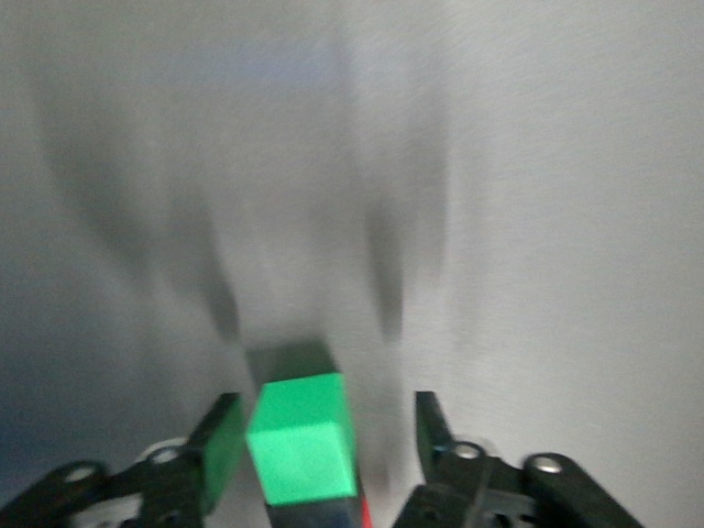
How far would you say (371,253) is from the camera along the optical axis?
170mm

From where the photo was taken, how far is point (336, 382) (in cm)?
17.5

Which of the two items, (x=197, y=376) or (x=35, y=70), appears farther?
(x=197, y=376)

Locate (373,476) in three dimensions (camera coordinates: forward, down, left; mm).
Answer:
(202, 99, -9)

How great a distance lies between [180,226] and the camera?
0.547 feet

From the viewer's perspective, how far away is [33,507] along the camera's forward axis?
0.310 ft

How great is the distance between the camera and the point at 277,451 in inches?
5.67

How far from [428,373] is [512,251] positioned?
0.206 feet

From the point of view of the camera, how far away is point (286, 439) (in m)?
0.143

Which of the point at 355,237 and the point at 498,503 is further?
the point at 355,237

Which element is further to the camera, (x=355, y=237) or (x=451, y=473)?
(x=355, y=237)

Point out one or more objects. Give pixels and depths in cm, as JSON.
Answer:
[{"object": "black cube", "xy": [318, 513], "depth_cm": 15.0}, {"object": "green cube", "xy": [298, 440], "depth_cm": 14.3}]

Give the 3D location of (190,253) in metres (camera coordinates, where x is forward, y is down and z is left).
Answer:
(0.170, -0.006, 0.066)

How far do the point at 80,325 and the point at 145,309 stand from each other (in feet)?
0.096

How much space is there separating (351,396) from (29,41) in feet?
0.594

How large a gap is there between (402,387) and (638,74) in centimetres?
14.9

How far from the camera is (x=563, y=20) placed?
14.5cm

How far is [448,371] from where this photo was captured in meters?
0.185
